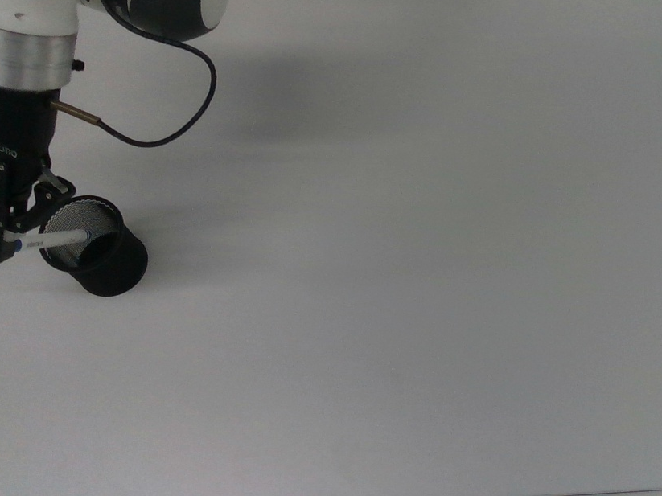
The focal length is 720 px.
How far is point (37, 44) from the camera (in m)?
0.56
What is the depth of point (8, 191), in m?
0.62
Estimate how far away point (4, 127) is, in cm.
58.2
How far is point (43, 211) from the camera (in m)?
0.62
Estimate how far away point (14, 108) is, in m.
0.58
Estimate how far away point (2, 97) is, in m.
0.57
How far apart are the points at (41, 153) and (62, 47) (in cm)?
10.0
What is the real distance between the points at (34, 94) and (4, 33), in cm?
7.4
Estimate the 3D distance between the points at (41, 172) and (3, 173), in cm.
2.9
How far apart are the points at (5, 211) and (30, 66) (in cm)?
14.8
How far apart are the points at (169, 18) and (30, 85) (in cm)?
12.2
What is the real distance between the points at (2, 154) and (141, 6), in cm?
17.5
